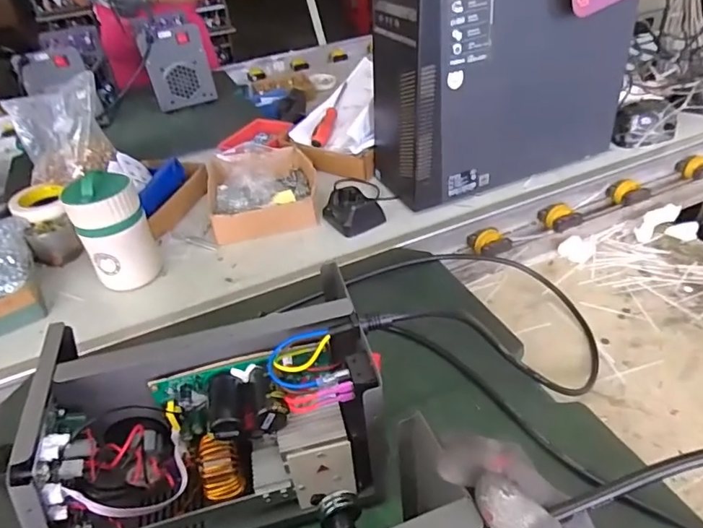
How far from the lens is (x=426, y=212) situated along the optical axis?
0.86m

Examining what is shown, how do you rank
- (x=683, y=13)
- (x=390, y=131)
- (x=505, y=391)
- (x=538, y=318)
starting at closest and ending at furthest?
1. (x=505, y=391)
2. (x=538, y=318)
3. (x=390, y=131)
4. (x=683, y=13)

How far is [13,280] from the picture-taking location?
2.324 ft

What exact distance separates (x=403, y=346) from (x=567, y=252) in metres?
0.41

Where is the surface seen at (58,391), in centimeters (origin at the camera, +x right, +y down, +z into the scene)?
(-22.2, 9.7, 38.0)

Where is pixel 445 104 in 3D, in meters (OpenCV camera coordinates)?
(0.143, -0.242, 0.770)

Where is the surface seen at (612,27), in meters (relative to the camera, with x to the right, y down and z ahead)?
(0.416, -0.376, 0.810)

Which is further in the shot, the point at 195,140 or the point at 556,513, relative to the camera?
the point at 195,140

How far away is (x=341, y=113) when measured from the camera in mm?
1100

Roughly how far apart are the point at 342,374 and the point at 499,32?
0.61 metres

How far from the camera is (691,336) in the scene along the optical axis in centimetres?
69.7

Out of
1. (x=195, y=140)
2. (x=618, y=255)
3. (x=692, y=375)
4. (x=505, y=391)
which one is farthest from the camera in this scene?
(x=195, y=140)

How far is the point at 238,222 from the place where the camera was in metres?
0.84

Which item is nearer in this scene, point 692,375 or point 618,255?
point 692,375

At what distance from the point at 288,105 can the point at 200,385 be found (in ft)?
4.02

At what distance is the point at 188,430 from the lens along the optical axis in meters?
0.43

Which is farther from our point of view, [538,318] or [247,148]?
[247,148]

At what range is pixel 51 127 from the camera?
3.002ft

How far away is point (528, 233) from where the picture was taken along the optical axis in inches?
34.76

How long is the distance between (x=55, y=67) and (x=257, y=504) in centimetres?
125.6

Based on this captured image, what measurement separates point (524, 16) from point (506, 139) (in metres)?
0.19

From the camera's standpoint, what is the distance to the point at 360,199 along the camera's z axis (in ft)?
2.83

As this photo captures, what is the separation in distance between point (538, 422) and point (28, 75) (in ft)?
4.50
